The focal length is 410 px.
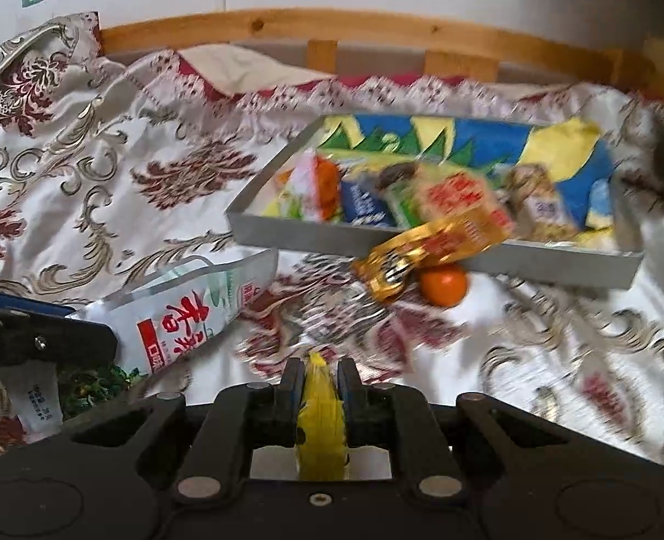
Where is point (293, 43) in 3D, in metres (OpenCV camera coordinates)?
(-0.059, -0.363, 0.585)

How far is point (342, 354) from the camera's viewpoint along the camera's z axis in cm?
23.1

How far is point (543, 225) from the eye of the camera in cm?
28.4

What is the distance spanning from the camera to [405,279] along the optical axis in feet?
0.862

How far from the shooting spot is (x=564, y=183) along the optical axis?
1.235 ft

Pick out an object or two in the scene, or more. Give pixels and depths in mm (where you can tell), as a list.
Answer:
- yellow packet (320, 419)
- gold wrapper (426, 248): 266 mm
- orange (446, 284): 257 mm

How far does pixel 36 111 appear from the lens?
1.484 ft

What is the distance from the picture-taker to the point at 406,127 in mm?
488

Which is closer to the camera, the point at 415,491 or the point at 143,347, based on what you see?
the point at 415,491

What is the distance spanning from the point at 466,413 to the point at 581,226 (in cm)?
31.0

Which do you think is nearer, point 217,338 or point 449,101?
point 217,338

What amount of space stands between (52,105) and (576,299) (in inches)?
26.97

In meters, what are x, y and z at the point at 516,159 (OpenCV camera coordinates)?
(0.212, -0.127, 0.426)

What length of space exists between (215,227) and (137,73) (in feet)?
1.071

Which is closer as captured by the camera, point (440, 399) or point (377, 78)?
point (440, 399)

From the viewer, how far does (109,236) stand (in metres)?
0.363

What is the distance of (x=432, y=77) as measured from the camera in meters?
0.513

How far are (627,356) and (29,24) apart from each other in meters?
1.192
